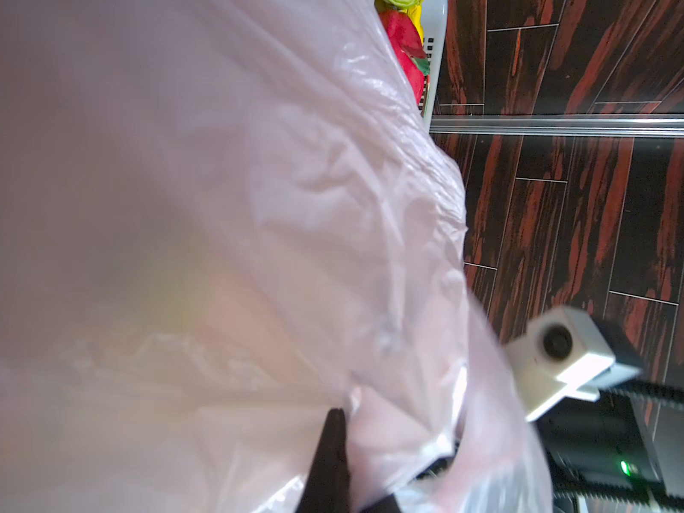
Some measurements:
[request] Pick the nearer of the spot at (608, 342) and the spot at (645, 201). Format: JSON
[reply] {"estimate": "spot at (608, 342)"}
[request] Along the viewing direction, how far away is the spot at (606, 151) in centimetres? Format: JSON
[reply] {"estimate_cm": 66.5}
[request] Which is farther out, the spot at (573, 381) or the spot at (592, 275)? Format: JSON
[reply] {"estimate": "spot at (592, 275)"}
